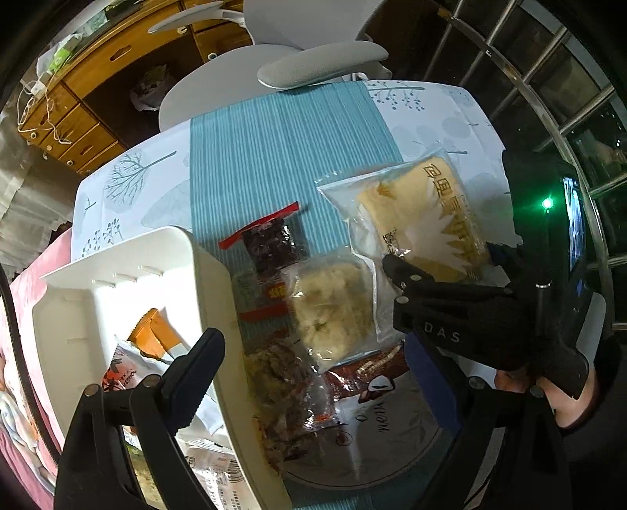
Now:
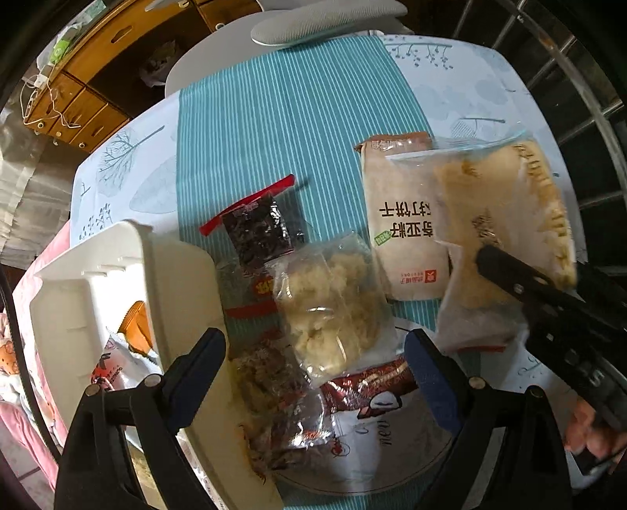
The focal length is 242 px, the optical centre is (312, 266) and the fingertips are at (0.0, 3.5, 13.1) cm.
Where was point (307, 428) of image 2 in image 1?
[317, 412]
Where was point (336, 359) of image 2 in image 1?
[341, 344]
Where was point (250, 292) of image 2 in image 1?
[263, 296]
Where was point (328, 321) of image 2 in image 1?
[332, 315]
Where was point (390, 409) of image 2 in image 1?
[386, 391]
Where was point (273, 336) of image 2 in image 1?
[281, 335]
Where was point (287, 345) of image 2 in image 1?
[295, 341]
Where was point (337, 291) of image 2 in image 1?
[338, 291]
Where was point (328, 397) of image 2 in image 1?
[332, 386]
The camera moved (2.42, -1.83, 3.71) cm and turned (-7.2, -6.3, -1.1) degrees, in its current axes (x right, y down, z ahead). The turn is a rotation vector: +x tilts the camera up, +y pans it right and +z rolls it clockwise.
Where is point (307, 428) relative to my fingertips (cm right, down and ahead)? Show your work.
Match in image 1: (317, 412)
Lens distortion: too large to triangulate
Depth ≈ 14.1 cm
Right of the camera ≈ -0.3 cm
Down from the camera ≈ 11.3 cm
Offset = (right, down, depth) − fingertips = (-0.3, 11.3, 14.1) − (0.0, 3.5, 13.1) = (-0.3, 7.8, 1.0) cm
Between the fingers? no
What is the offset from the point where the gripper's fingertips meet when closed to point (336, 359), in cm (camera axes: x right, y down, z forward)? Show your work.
Match in image 1: (341, 344)
Lens distortion: small
Corrected for the turn = (341, 344) rotated by (7.2, 6.3, 1.1) degrees = (366, 313)
Disparity in y = 313 − 359 = -46 px
Pixels from centre = 313 − 266 = 47 px
Depth = (focal length × move down − pixels from centre × move ahead) ÷ disparity = (242 × (-1.83) − 47 × 3.71) ÷ (-46) = (-442.86 − 174.37) ÷ (-46) = -617.23 ÷ (-46) = 13.4 cm
Right of the camera ≈ 1.4 cm
Down from the camera ≈ 5.5 cm
Offset = (right, down, depth) − fingertips = (1.4, 5.5, 13.4) − (0.0, 3.5, 13.1) = (1.4, 2.0, 0.3) cm
Between the fingers? no
